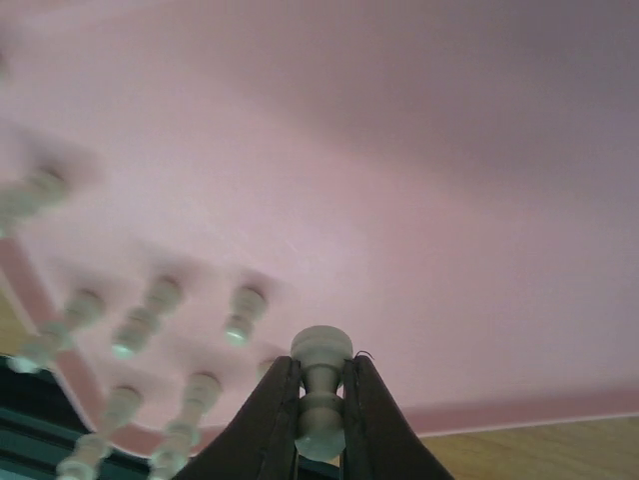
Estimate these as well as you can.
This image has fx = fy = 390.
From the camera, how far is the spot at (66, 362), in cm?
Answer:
It's about 19.5 cm away.
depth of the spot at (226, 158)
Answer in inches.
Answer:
Looks like 6.2 in.
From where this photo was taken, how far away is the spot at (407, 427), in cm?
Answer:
The depth is 6.2 cm.
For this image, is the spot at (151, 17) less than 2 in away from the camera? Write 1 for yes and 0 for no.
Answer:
0
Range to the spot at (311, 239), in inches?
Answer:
6.6 in from the camera.
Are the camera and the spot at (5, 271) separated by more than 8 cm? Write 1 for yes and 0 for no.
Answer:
1
